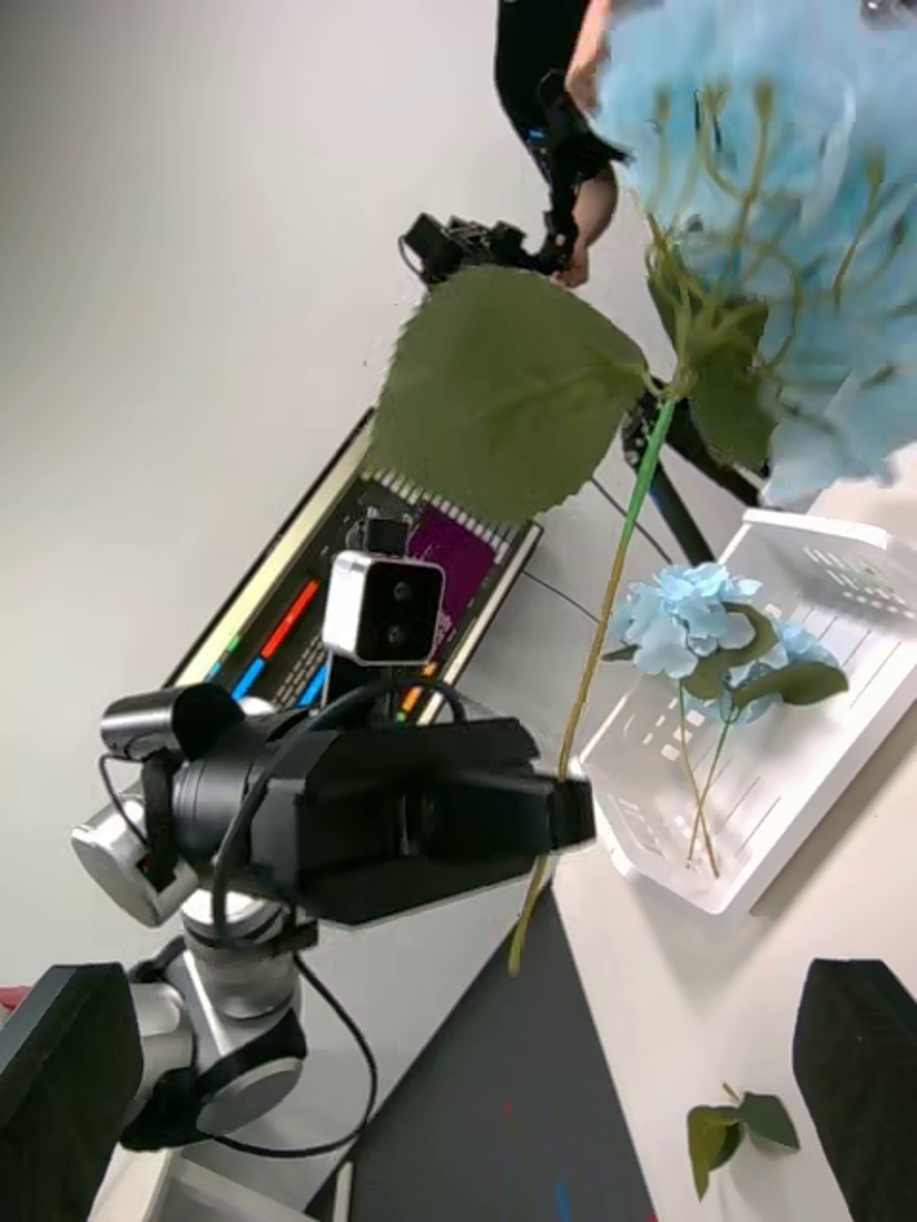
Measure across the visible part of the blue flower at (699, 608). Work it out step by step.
True span ≈ 13.5 cm
Edges: (634, 644), (751, 580)
Span in pixels = √((751 - 634)² + (644 - 580)²) = 133 px
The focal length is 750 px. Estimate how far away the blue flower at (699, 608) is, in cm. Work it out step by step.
Depth = focal length × true span / span in pixels = 750 × 13.5 / 133 = 76.1 cm
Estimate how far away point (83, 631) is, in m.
2.43
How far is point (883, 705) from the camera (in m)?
0.61
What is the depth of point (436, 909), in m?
2.64
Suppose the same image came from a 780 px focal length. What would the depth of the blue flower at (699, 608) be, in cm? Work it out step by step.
Depth = focal length × true span / span in pixels = 780 × 13.5 / 133 = 79.2 cm
